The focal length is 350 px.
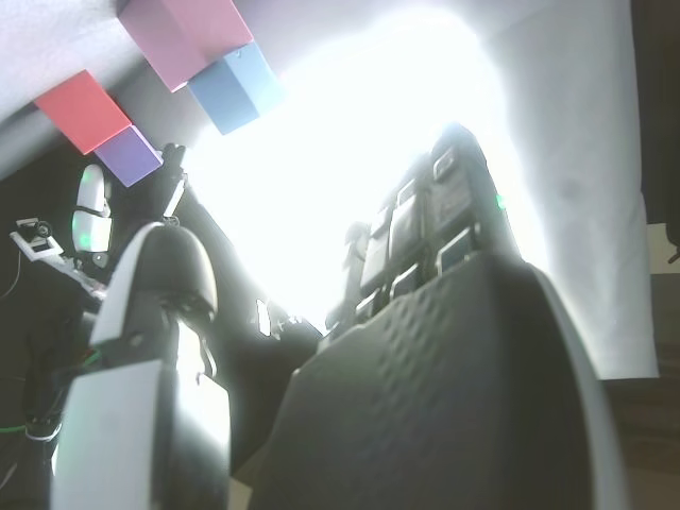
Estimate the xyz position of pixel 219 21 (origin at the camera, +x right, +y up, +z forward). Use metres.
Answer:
(-0.111, 0.192, 0.266)

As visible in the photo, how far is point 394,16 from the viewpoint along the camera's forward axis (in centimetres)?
35.9

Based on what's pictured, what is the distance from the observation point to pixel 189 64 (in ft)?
0.870

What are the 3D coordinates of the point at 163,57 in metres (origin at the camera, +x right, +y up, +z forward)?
(-0.156, 0.167, 0.270)

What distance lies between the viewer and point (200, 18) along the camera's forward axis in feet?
0.837

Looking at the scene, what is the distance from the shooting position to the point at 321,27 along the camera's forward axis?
382mm

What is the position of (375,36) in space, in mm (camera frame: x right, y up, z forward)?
(13, 254, 377)

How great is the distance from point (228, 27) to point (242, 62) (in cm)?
2.8

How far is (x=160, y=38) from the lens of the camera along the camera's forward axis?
0.847 ft

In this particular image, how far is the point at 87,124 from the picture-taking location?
0.352 metres

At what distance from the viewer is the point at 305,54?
0.410 m

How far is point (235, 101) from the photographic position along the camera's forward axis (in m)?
0.284

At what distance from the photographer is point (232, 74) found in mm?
269
